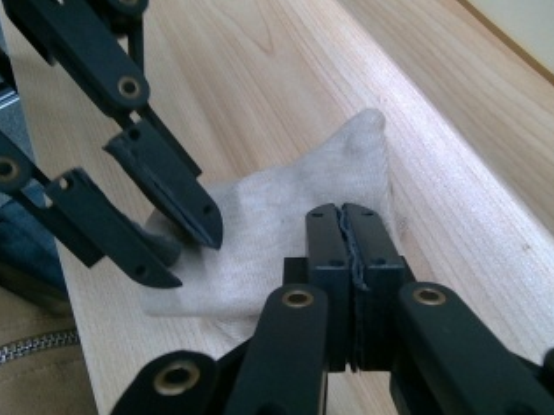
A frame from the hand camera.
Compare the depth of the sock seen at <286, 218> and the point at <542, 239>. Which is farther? That's the point at <542, 239>.
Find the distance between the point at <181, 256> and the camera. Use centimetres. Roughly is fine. The point at <181, 256> sits about 12 centimeters away.
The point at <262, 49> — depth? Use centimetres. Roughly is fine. Roughly 19 centimeters from the viewpoint.
